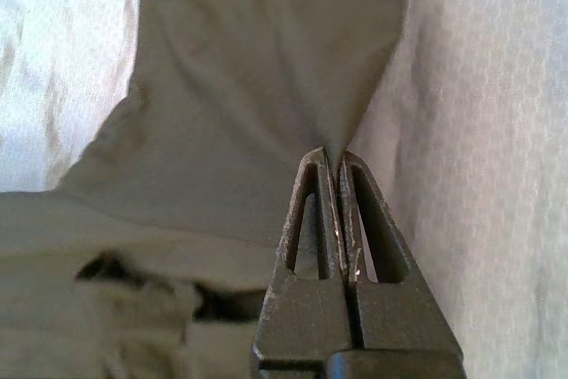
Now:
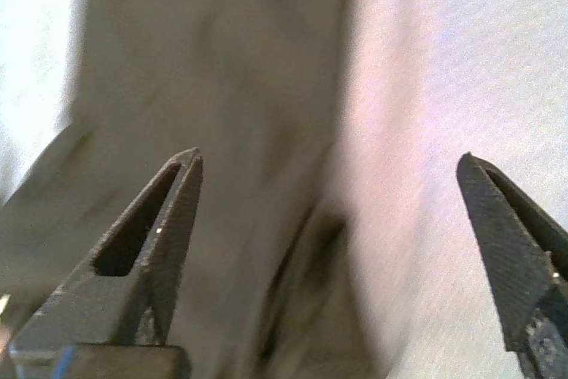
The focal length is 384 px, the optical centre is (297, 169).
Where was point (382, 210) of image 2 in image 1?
[490, 349]
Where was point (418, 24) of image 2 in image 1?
[523, 132]
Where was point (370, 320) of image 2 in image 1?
out of view
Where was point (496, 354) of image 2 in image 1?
out of view
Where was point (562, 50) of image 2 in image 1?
out of view
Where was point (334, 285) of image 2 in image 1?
out of view
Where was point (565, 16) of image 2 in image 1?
out of view
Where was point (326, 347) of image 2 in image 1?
out of view
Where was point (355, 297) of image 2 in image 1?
out of view
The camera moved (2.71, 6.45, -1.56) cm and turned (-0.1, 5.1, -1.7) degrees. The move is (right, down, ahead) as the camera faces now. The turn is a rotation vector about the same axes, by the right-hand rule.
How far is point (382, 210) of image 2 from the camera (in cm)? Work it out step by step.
In image 1: (490, 349)
Lens distortion: small
Without the rotation = (490, 349) rotated by (0.1, -5.1, 1.7) degrees = (444, 346)
Shift in y = 346 - 210 = 136 px
Pixels from centre = 346 - 169 = 177 px
Depth = (focal length * move down - pixels from centre * move ahead) / shift = (384 * 6.45 - 177 * (-1.56)) / 136 = (2476.8 - (-276.12)) / 136 = 2752.92 / 136 = 20.2 cm
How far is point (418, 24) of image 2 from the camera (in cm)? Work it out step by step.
In image 1: (523, 132)
Lens distortion: small
Without the rotation = (523, 132) rotated by (0.1, -5.1, 1.7) degrees = (480, 139)
Shift in y = 139 - 24 = 115 px
Pixels from centre = 139 - 169 = -30 px
Depth = (focal length * move down - pixels from centre * move ahead) / shift = (384 * 6.45 - (-30) * (-1.56)) / 115 = (2476.8 - 46.8) / 115 = 2430 / 115 = 21.1 cm
